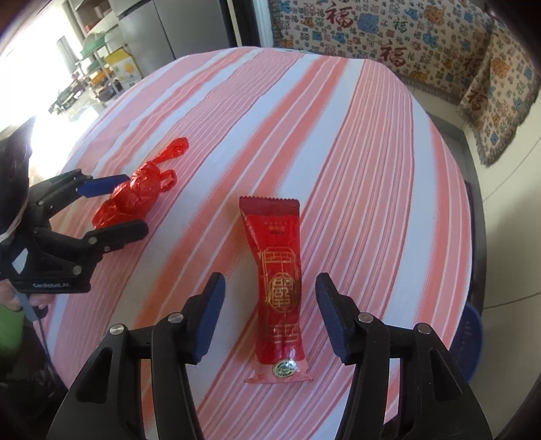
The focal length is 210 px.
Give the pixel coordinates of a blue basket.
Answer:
(471, 338)

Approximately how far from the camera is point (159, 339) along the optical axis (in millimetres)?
61

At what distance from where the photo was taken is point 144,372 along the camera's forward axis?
0.116m

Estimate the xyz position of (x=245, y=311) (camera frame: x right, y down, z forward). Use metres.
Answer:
(-0.016, 0.061, 0.134)

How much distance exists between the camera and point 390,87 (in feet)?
0.692

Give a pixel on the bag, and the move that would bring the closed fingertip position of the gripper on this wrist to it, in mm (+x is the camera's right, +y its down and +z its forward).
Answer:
[135, 196], offset (-112, -59, 17)

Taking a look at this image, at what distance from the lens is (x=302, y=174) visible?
173mm

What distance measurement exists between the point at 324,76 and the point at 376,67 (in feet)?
0.355

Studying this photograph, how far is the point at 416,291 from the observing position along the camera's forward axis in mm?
118

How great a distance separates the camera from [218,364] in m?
0.119

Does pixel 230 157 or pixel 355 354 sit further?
pixel 230 157

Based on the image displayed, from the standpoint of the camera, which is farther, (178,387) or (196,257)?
(196,257)

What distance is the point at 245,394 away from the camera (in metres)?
0.108

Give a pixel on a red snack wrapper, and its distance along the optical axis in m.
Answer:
[278, 281], 0.118 m

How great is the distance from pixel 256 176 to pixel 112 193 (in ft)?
0.435

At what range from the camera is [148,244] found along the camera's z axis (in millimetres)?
164

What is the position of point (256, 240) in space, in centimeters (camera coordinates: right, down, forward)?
(-0.7, 1.0, 12.8)

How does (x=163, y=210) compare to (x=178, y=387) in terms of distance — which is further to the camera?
(x=163, y=210)

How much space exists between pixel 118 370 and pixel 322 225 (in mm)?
150

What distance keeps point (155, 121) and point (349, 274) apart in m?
0.308
